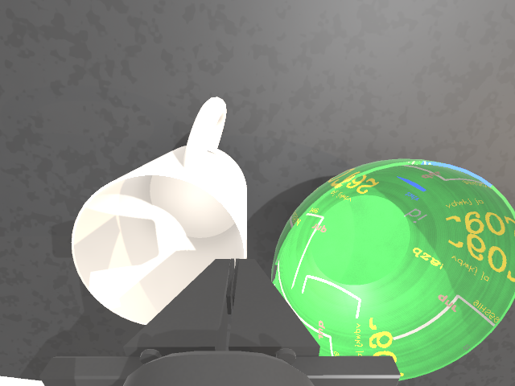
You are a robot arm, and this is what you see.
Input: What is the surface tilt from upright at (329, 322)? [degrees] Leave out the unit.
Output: 37
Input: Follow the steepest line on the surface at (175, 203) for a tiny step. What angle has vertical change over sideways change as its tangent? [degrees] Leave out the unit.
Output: 0
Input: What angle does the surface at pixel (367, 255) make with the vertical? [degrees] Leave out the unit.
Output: 90
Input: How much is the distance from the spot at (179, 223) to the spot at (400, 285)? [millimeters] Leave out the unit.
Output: 197
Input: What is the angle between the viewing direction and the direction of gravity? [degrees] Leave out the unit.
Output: 17
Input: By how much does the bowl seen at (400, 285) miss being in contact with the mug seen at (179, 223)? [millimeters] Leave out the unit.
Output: 22
